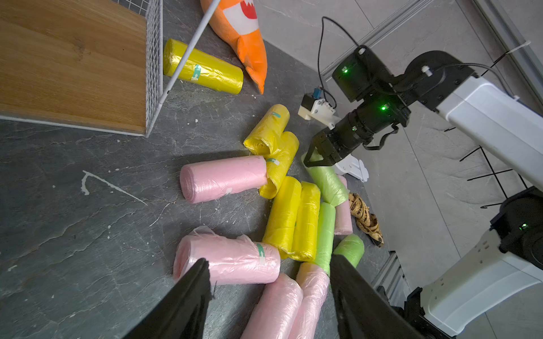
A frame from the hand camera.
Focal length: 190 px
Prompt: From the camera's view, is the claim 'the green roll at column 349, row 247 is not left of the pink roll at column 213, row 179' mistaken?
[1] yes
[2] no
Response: 2

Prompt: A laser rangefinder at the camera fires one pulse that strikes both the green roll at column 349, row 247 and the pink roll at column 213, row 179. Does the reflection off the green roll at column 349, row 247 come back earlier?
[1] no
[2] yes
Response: 1

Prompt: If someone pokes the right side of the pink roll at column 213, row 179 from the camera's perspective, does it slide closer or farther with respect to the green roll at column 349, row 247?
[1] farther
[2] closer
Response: 1

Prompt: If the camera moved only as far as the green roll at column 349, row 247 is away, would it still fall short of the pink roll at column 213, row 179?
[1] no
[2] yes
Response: 1

